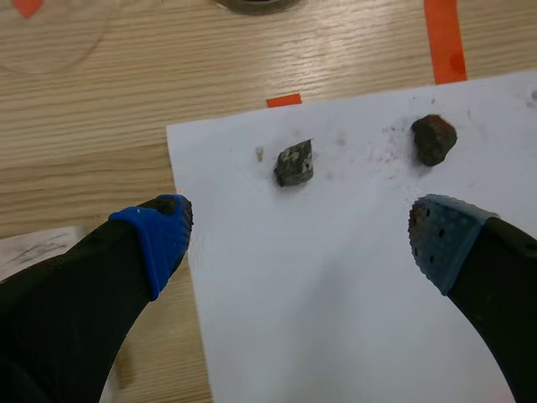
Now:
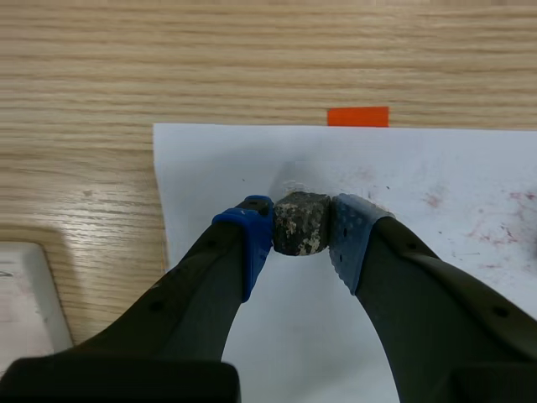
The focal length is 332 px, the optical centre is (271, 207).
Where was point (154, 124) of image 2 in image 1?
[167, 126]
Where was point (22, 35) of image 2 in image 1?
[86, 89]
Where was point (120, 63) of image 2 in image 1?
[144, 95]
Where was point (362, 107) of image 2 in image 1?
[285, 96]
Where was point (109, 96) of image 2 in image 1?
[138, 115]
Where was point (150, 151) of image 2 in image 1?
[166, 143]
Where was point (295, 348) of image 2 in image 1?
[283, 276]
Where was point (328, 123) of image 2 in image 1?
[269, 108]
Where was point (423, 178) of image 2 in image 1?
[330, 129]
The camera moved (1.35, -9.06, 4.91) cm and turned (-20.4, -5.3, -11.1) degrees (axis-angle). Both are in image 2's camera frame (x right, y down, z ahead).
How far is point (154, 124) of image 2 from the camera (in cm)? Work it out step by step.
Same point in image 1: (167, 126)
Lens distortion: small
Without the rotation = (167, 126) rotated by (20.4, 5.3, 11.1) degrees = (217, -33)
Shift in y = -33 - 124 = -157 px
Pixels from centre = -33 - 207 = -240 px
Depth = (focal length × move down - pixels from centre × move ahead) / shift = (332 × (-9.06) - (-240) × 4.91) / (-157) = (-3007.92 - (-1178.4)) / (-157) = -1829.52 / (-157) = 11.7 cm
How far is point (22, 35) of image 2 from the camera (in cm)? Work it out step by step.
Same point in image 1: (86, 89)
Lens distortion: small
Without the rotation = (86, 89) rotated by (20.4, 5.3, 11.1) degrees = (129, -101)
Shift in y = -101 - 35 = -136 px
Pixels from centre = -101 - 207 = -308 px
Depth = (focal length × move down - pixels from centre × move ahead) / shift = (332 × (-9.06) - (-308) × 4.91) / (-136) = (-3007.92 - (-1512.28)) / (-136) = -1495.64 / (-136) = 11.0 cm
